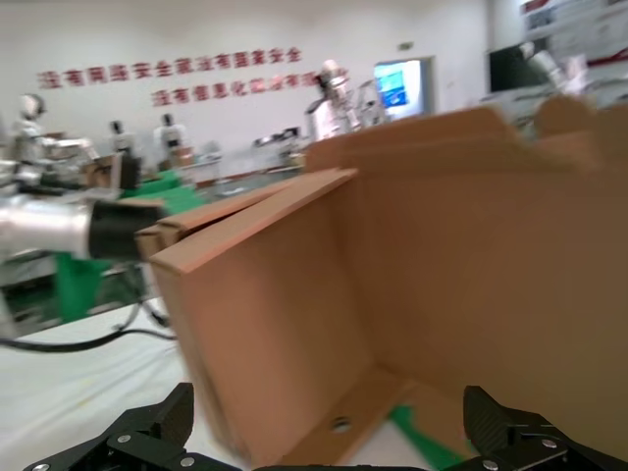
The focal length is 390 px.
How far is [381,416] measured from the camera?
0.377m

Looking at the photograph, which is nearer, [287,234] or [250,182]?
[287,234]

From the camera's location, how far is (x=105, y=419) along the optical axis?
497 mm

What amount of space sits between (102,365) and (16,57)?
5099 mm

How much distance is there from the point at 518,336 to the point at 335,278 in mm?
184

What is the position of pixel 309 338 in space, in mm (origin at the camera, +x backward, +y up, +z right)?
(-388, -101, -6)

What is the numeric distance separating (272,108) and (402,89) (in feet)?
6.048

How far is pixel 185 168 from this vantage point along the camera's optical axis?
15.999 feet

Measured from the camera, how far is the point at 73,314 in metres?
1.380

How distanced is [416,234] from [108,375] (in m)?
0.532

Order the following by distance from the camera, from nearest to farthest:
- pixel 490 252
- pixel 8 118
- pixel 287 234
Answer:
pixel 490 252 → pixel 287 234 → pixel 8 118

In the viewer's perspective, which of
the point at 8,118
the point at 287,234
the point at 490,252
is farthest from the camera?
the point at 8,118

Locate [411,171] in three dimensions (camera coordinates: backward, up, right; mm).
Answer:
(-310, 53, 77)

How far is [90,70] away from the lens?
439.5cm

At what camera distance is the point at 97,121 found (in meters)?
4.528

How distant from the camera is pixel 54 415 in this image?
51.6cm

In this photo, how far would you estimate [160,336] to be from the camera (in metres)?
0.682

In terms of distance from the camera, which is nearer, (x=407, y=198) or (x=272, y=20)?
(x=407, y=198)

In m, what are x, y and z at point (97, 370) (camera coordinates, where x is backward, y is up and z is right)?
(-0.610, -0.213, -0.350)

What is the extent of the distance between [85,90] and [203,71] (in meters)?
1.369

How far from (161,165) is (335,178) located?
4.960 meters

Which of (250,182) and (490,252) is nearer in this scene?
(490,252)

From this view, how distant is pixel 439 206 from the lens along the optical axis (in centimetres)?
30.2
